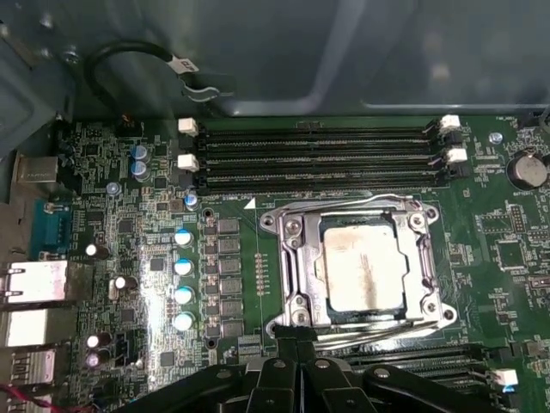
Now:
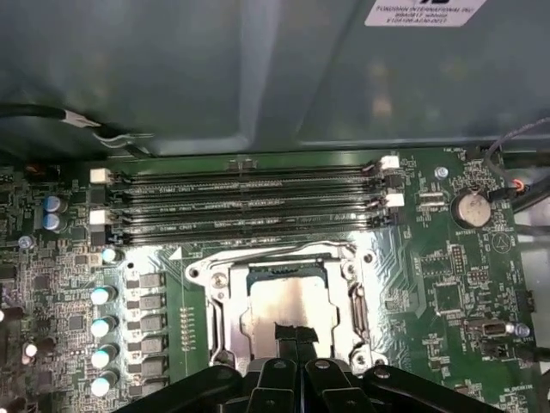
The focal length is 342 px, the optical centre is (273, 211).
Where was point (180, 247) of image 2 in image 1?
[254, 198]
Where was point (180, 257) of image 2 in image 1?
[254, 207]
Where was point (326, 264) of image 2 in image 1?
[394, 216]
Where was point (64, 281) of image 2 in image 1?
[147, 226]
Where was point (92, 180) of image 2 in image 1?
[180, 128]
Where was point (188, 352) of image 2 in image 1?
[263, 296]
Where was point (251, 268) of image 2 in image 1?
[323, 217]
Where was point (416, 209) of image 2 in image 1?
[473, 170]
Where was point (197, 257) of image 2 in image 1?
[270, 207]
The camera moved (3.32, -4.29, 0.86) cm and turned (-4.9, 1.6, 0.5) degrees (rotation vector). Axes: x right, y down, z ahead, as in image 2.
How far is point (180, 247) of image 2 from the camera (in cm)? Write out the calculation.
Match in image 1: (254, 198)
Lens distortion: small
Without the rotation = (254, 198) rotated by (4.9, -1.6, -0.5) degrees = (244, 169)
Parallax in y = 169 - 247 = -78 px
Pixels from centre = 169 - 211 = -42 px
Depth = (focal length * move down - pixels from centre * move ahead) / parallax = (342 * (-4.29) - (-42) * 0.86) / (-78) = (-1467.18 - (-36.12)) / (-78) = -1431.06 / (-78) = 18.3 cm
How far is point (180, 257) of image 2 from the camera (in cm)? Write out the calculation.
Match in image 1: (254, 207)
Lens distortion: small
Without the rotation = (254, 207) rotated by (4.9, -1.6, -0.5) degrees = (244, 178)
Parallax in y = 178 - 257 = -79 px
Pixels from centre = 178 - 211 = -33 px
Depth = (focal length * move down - pixels from centre * move ahead) / parallax = (342 * (-4.29) - (-33) * 0.86) / (-79) = (-1467.18 - (-28.38)) / (-79) = -1438.8 / (-79) = 18.2 cm
